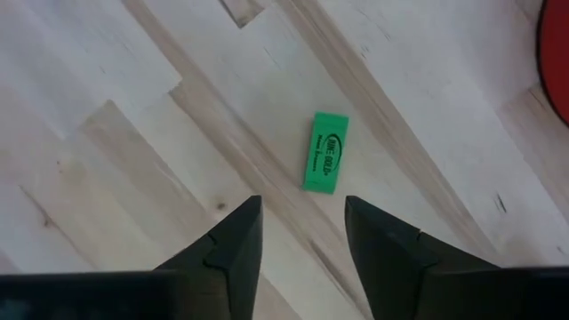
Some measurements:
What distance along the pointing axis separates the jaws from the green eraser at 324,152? about 0.065 metres
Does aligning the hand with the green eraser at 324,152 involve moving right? yes
